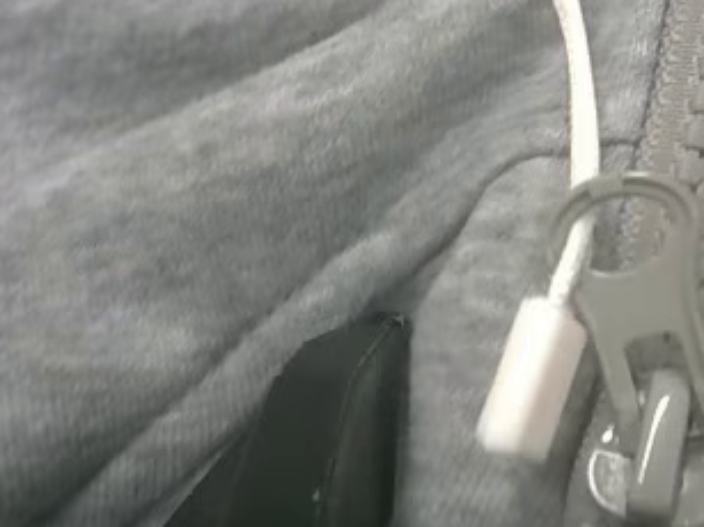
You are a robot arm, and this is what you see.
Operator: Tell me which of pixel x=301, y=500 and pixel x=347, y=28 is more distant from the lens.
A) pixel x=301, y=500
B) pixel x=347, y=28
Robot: B) pixel x=347, y=28
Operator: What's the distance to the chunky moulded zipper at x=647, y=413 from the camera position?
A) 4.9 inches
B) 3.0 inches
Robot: B) 3.0 inches
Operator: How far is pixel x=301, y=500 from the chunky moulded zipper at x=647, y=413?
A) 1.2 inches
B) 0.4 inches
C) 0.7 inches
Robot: A) 1.2 inches
